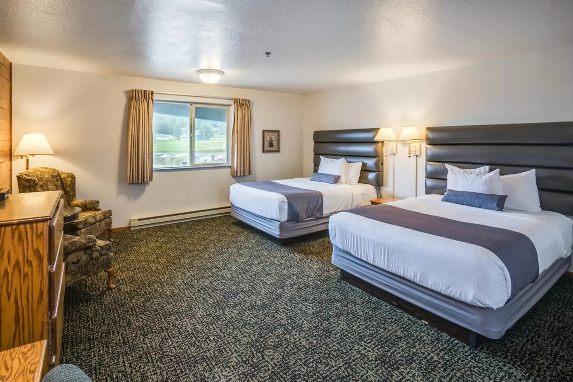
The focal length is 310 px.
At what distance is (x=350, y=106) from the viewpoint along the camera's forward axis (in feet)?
18.7

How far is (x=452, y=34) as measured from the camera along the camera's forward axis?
2930 mm

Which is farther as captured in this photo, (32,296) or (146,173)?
(146,173)

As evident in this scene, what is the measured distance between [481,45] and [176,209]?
16.1 feet

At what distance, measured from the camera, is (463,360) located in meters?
2.04

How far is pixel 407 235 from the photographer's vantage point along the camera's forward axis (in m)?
2.52

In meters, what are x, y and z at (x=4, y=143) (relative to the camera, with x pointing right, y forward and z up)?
(-3.38, 3.74, 0.57)

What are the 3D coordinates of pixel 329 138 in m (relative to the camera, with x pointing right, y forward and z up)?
(0.83, 5.96, 1.00)

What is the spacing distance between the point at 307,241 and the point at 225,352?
2.52 metres

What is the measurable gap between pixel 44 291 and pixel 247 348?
4.15 ft

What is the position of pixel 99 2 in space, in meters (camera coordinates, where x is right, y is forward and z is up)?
(-1.38, 2.30, 1.39)

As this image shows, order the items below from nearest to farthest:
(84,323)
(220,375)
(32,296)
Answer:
(32,296), (220,375), (84,323)

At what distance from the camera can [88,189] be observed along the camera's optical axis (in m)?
4.67

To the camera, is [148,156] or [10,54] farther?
[148,156]

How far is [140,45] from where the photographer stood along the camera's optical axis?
10.9 ft

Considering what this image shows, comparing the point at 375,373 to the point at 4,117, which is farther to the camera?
the point at 4,117

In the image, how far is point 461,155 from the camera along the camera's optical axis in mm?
4020

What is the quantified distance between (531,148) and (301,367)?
11.1 feet

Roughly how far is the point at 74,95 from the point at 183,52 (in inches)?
81.1

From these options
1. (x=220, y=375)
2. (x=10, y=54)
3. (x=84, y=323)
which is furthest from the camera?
(x=10, y=54)

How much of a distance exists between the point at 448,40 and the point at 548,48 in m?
1.24

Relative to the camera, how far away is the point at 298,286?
10.2 ft

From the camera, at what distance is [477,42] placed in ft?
10.3
